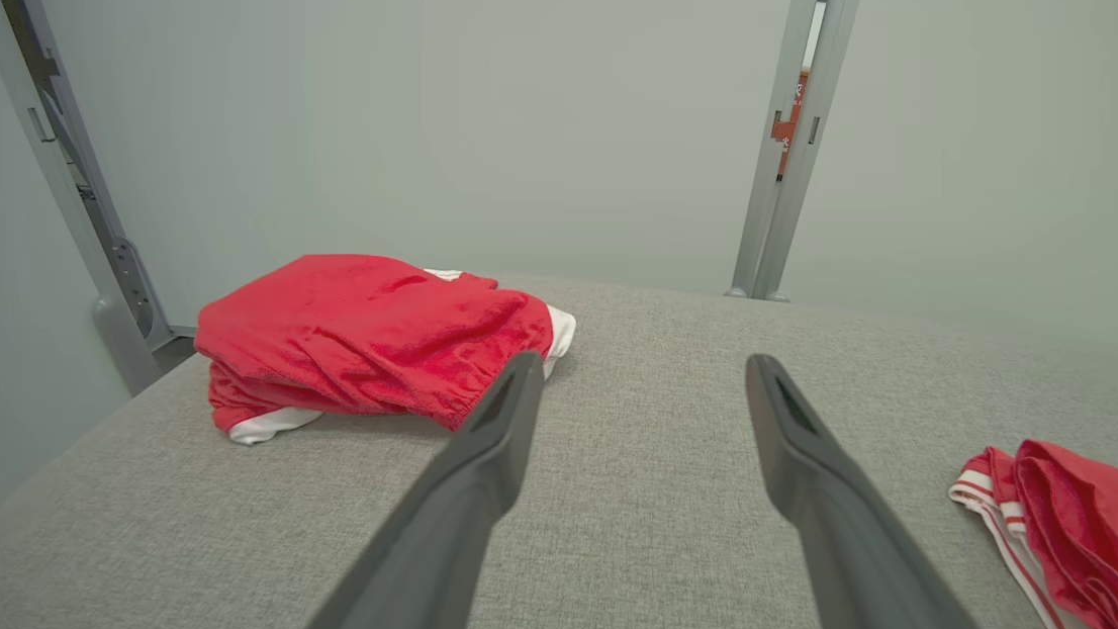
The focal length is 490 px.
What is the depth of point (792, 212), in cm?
72.1
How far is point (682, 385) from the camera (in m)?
0.318
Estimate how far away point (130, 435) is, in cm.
26.1
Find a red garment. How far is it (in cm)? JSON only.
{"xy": [352, 335], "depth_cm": 25.7}
